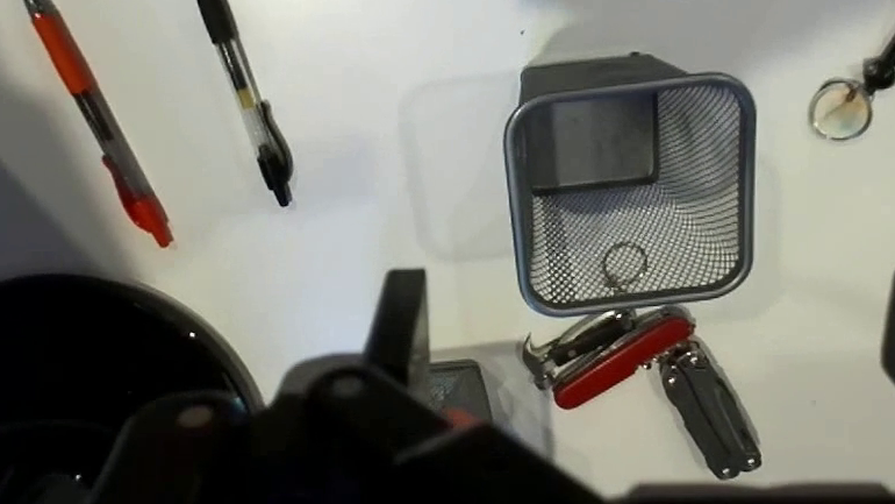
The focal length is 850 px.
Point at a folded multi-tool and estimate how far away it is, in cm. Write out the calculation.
Location: (710, 409)
Opposite edges: (683, 425), (737, 395)
Size in the image = sqrt((737 - 683)^2 + (425 - 395)^2) = 62 px
True size ≈ 3.6 cm
Distance from the camera = focal length * true size / size in the image = 850 * 3.6 / 62 = 49.4 cm
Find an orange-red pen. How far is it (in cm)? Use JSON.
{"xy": [93, 112], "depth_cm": 41.9}
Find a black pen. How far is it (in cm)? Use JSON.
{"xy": [231, 56], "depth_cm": 41.2}
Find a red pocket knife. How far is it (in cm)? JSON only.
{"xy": [624, 360], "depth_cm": 47.6}
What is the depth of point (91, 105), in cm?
41.7
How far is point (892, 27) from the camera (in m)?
0.431
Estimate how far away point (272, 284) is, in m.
0.469
